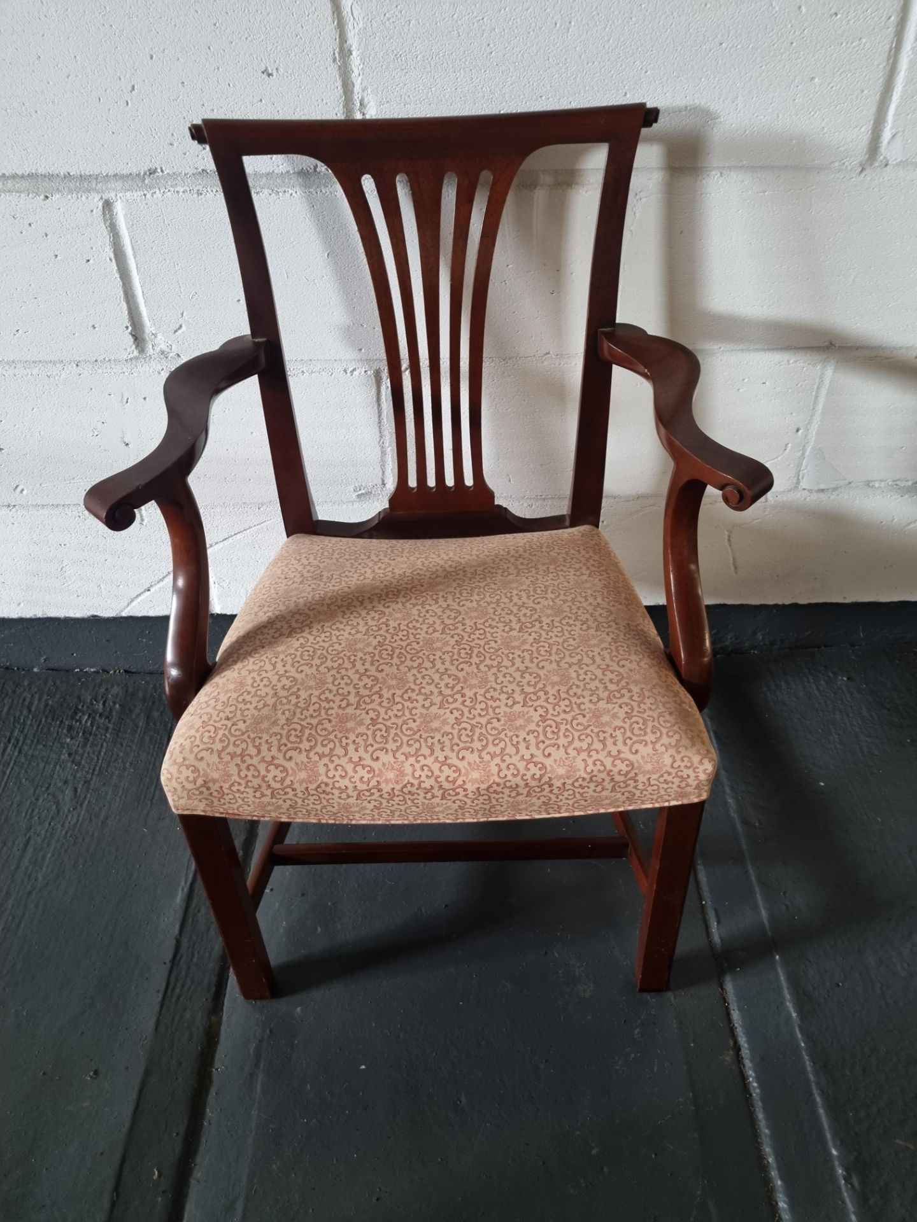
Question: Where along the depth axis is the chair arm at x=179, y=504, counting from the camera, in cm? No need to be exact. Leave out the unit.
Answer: 106

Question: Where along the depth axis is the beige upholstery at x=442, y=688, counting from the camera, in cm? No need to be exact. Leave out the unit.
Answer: 104

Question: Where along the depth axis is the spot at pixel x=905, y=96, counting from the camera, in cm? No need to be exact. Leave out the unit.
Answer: 127

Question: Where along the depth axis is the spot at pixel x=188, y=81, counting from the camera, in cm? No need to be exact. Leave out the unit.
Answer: 126

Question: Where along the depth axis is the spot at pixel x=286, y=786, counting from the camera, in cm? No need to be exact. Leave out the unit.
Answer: 100

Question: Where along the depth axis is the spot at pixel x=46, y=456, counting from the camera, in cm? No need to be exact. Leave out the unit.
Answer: 158

